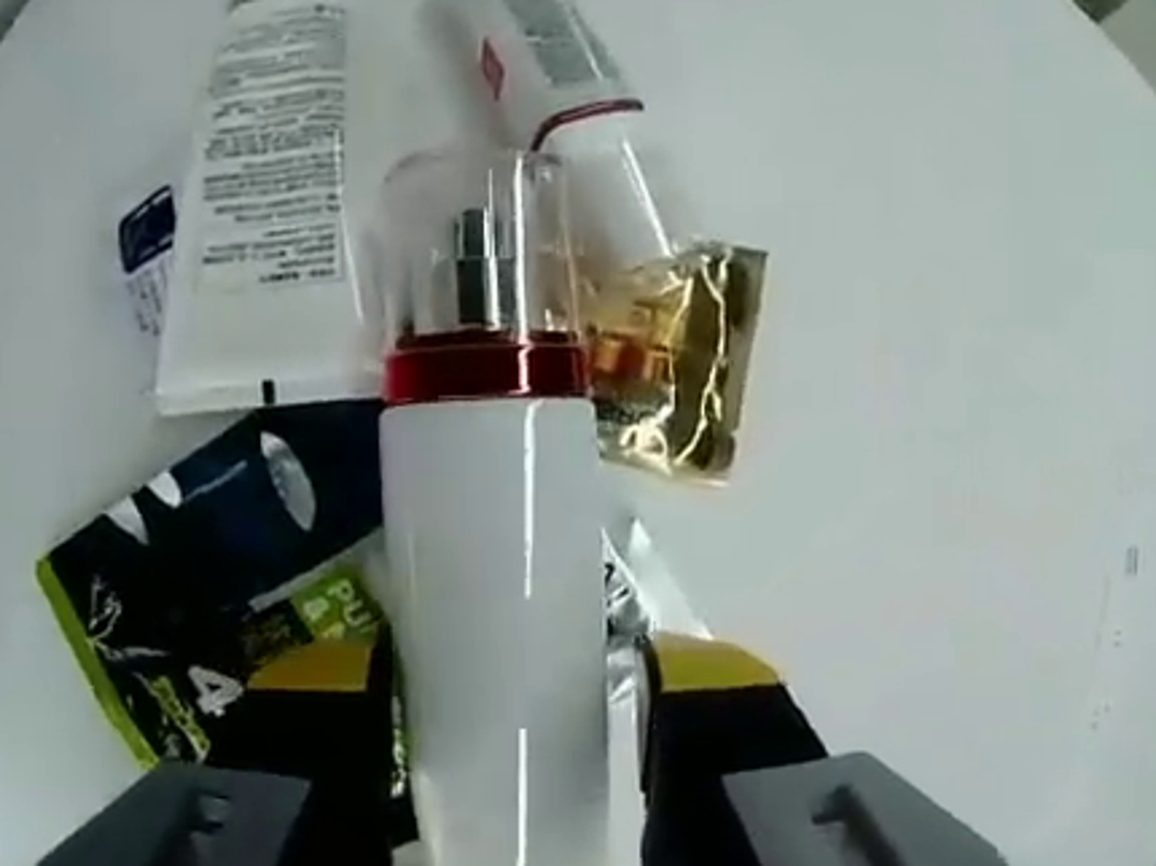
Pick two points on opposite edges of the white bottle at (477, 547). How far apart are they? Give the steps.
Actual span: about 3.6 cm
Edge pixels: (388, 552), (598, 541)
Span in the image = sqrt((598 - 388)^2 + (552 - 541)^2) = 210 px
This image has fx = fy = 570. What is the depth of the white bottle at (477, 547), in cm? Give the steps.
Depth = focal length * actual span / span in the image = 570 * 3.6 / 210 = 9.8 cm
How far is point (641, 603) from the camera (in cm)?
13.0
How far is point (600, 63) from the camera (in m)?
0.123
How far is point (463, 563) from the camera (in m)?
0.088
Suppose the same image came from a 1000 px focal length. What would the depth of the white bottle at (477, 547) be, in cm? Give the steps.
Depth = focal length * actual span / span in the image = 1000 * 3.6 / 210 = 17.1 cm
